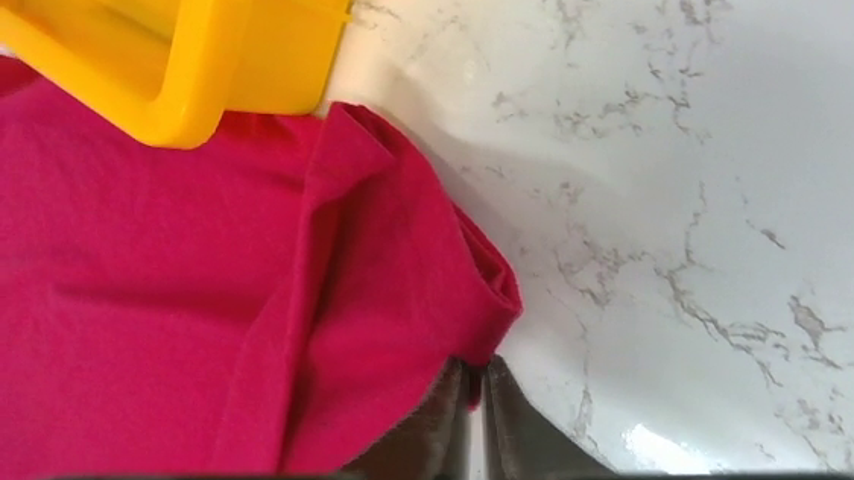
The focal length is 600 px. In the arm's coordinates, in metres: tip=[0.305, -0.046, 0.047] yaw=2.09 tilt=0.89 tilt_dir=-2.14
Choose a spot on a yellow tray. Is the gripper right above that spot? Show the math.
Yellow tray: at (204, 2)
Where the gripper would land: (535, 343)
Offset right in the picture ≈ -0.058 m
Offset up in the picture ≈ 0.091 m
Picture right, in the arm's axes = (cos(yaw), sin(yaw)) = (cos(2.09), sin(2.09)) = (-0.496, 0.868)
Picture up, in the arm's axes = (-sin(yaw), cos(yaw)) = (-0.868, -0.496)
Move = offset right · picture right + offset up · picture up = -0.058 · (-0.496, 0.868) + 0.091 · (-0.868, -0.496) = (-0.050, -0.095) m
Target = tip + move = (0.305, -0.046) + (-0.050, -0.095) = (0.255, -0.141) m
Length of the move = √((-0.050)² + (-0.095)²) = 0.107 m
Lined up (within 0.02 m)? 0.107 ≥ 0.02, so no
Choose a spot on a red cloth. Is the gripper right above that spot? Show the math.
Red cloth: at (237, 306)
Where the gripper would land: (535, 343)
Offset right in the picture ≈ -0.124 m
Offset up in the picture ≈ 0.005 m
Picture right, in the arm's axes = (cos(yaw), sin(yaw)) = (cos(2.09), sin(2.09)) = (-0.496, 0.868)
Picture up, in the arm's axes = (-sin(yaw), cos(yaw)) = (-0.868, -0.496)
Move = offset right · picture right + offset up · picture up = -0.124 · (-0.496, 0.868) + 0.005 · (-0.868, -0.496) = (0.057, -0.110) m
Target = tip + move = (0.305, -0.046) + (0.057, -0.110) = (0.362, -0.156) m
Length of the move = √(0.057² + (-0.110)²) = 0.124 m
Lined up (within 0.02 m)? 0.124 ≥ 0.02, so no
